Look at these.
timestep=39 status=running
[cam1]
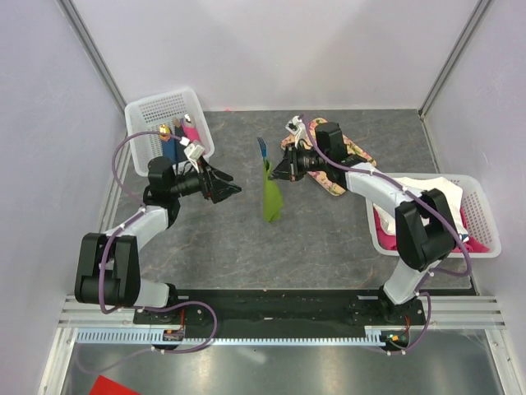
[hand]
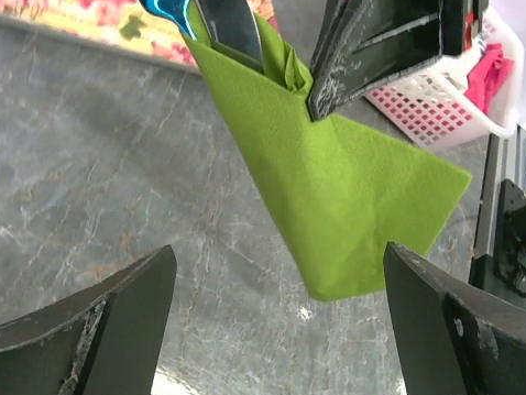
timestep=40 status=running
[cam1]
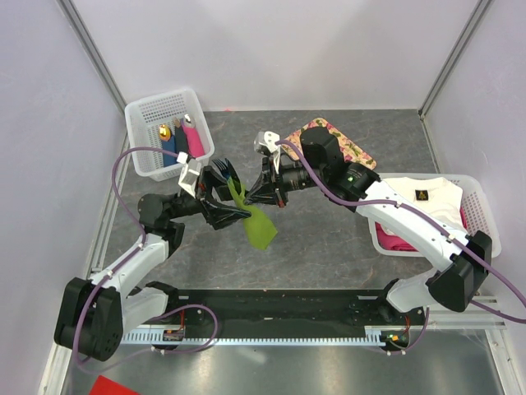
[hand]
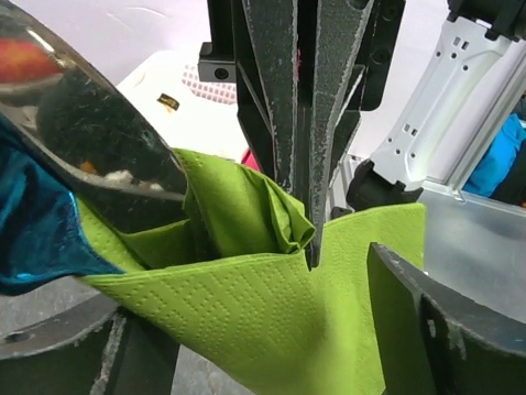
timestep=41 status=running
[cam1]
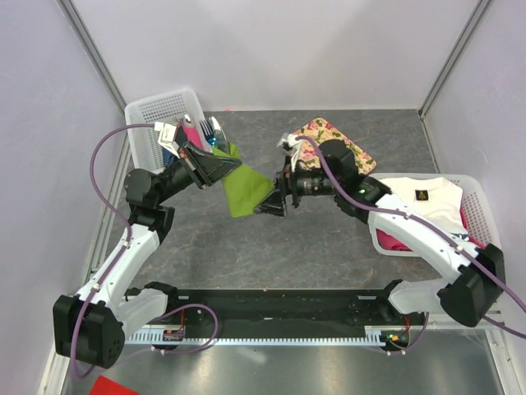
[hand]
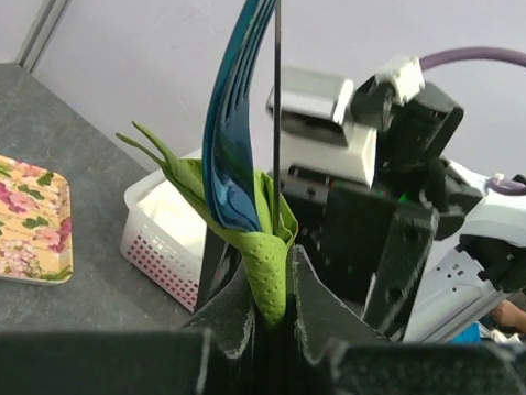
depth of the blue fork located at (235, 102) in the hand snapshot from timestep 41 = 0.098 metres
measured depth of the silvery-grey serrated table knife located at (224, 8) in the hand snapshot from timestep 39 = 0.195 metres
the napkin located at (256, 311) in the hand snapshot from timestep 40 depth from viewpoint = 0.111 metres
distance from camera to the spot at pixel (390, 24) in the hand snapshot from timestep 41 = 0.721 metres
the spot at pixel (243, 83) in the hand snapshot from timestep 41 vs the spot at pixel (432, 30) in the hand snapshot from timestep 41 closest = The spot at pixel (243, 83) in the hand snapshot from timestep 41
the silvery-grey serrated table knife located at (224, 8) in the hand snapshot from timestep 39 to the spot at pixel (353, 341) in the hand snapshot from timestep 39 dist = 0.285 metres
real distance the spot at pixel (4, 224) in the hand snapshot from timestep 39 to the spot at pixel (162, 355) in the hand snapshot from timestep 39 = 0.132 metres
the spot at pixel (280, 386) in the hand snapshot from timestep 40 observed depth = 0.142 metres
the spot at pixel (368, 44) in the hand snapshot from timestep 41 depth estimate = 0.738 metres
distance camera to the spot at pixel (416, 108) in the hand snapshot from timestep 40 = 0.496 metres
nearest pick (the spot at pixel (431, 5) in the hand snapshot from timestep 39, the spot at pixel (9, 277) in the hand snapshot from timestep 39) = The spot at pixel (431, 5) in the hand snapshot from timestep 39
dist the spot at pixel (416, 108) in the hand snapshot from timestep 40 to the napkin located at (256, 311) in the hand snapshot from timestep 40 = 0.446 metres
